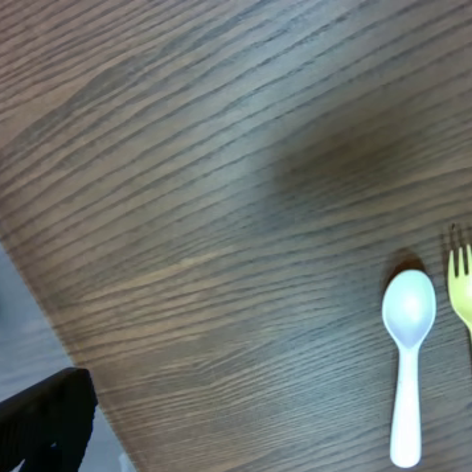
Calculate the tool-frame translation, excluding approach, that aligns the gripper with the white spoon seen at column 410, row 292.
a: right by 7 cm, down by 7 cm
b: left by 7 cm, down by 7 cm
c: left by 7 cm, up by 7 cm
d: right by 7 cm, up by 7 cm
a

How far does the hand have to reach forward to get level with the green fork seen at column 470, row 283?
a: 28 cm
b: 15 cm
b

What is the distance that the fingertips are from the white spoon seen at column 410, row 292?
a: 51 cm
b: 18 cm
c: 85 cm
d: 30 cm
b

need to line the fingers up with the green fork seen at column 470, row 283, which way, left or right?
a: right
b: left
a

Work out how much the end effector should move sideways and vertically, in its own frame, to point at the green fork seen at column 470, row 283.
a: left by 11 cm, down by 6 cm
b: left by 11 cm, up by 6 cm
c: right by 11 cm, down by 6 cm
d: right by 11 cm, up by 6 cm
c

